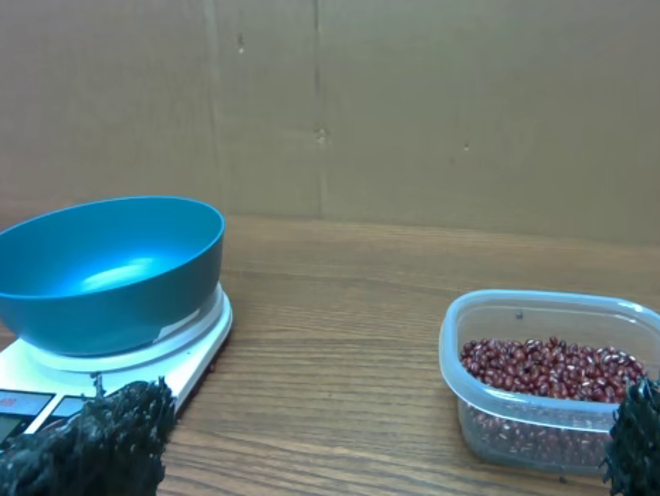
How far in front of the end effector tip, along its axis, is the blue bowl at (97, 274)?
That'd be 27.8 centimeters.

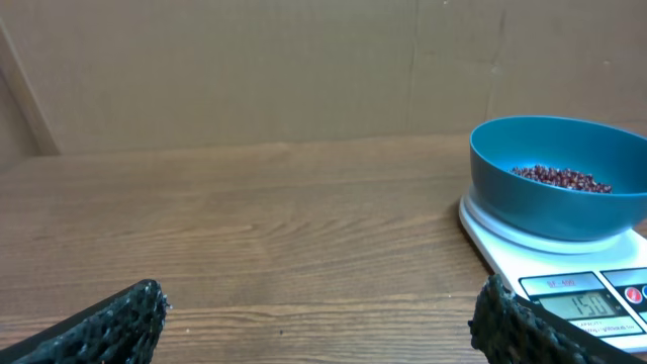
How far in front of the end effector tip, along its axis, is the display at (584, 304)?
That'd be 12.2 centimeters.

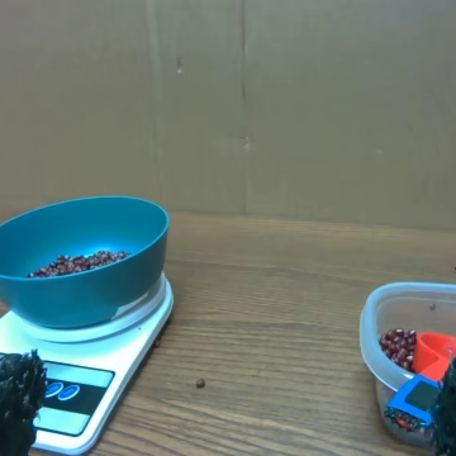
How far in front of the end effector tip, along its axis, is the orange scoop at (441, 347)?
That'd be 16.7 centimeters.

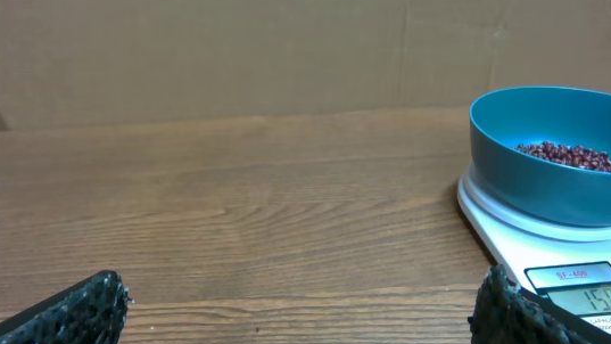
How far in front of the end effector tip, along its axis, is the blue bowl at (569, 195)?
That'd be 15.9 centimeters.

